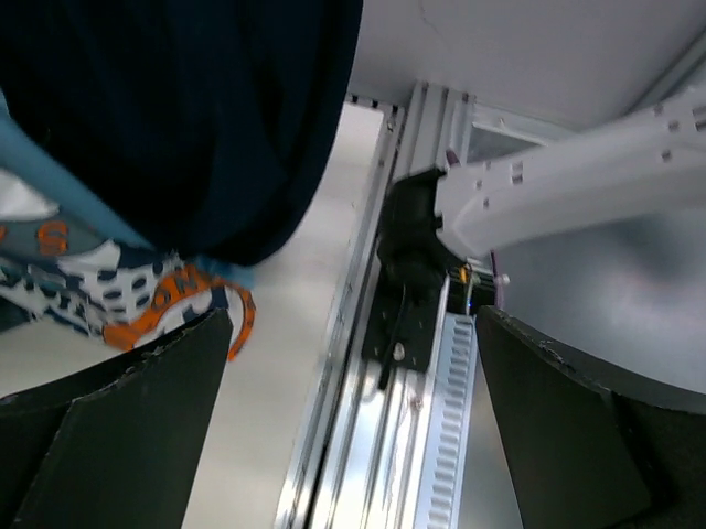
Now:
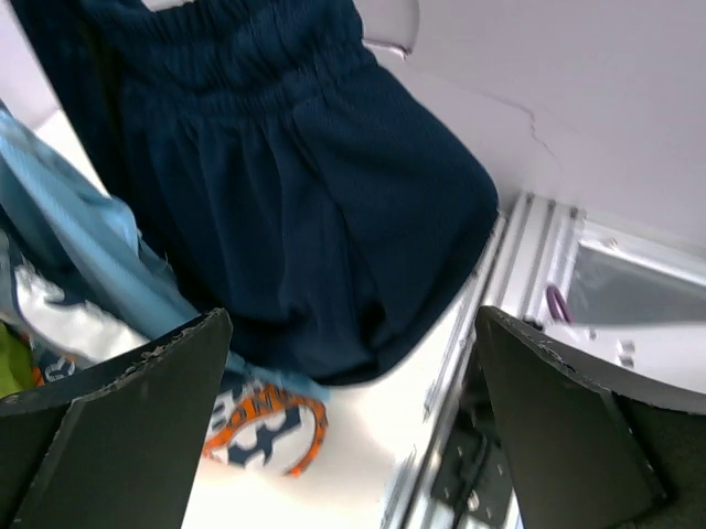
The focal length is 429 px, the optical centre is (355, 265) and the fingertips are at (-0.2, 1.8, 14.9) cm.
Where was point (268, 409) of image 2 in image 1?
[193, 289]
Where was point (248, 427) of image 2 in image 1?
[175, 310]
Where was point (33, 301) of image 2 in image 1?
out of view
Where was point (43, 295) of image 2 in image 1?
out of view
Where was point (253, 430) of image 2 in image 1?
[179, 313]
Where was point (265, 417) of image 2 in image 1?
[190, 298]
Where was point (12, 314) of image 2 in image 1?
out of view
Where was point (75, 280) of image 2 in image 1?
out of view
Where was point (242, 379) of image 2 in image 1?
[160, 257]
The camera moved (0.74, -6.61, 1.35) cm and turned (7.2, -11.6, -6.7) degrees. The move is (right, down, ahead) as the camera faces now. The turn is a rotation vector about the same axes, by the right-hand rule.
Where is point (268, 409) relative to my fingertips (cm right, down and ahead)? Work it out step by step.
Same point in image 1: (193, 289)
Lens distortion: small
Without the rotation = (193, 289) rotated by (-7.2, 11.6, 6.7) degrees = (280, 328)
Parallax in y = 328 - 409 = -81 px
Pixels from centre = 328 - 265 = 63 px
Depth = (focal length * move down - pixels from centre * move ahead) / parallax = (429 * (-6.61) - 63 * 1.35) / (-81) = (-2835.69 - 85.05) / (-81) = -2920.74 / (-81) = 36.1 cm
Right of the camera: about -7.4 cm
Down from the camera: about 12.3 cm
Offset = (right, down, depth) - fingertips = (-7.4, 12.3, 36.1) - (-0.2, 1.8, 14.9) = (-7.2, 10.5, 21.2) cm
Would closing now pinch that exact spot? no
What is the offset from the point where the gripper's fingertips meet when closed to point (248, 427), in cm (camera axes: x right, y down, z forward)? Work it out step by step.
Same point in image 1: (175, 310)
Lens distortion: small
Without the rotation = (175, 310) rotated by (-7.2, 11.6, 6.7) degrees = (261, 345)
Parallax in y = 345 - 427 = -82 px
Pixels from centre = 345 - 265 = 80 px
Depth = (focal length * move down - pixels from centre * move ahead) / parallax = (429 * (-6.61) - 80 * 1.35) / (-82) = (-2835.69 - 108) / (-82) = -2943.69 / (-82) = 35.9 cm
Right of the camera = (x - centre x) * depth / focal length = (248 - 355) * 35.9 / 429 = -9.0 cm
Down from the camera = (y - centre y) * depth / focal length = (427 - 265) * 35.9 / 429 = 13.6 cm
Offset = (right, down, depth) - fingertips = (-9.0, 13.6, 35.9) - (-0.2, 1.8, 14.9) = (-8.8, 11.8, 21.0) cm
Would closing now pinch that exact spot? no
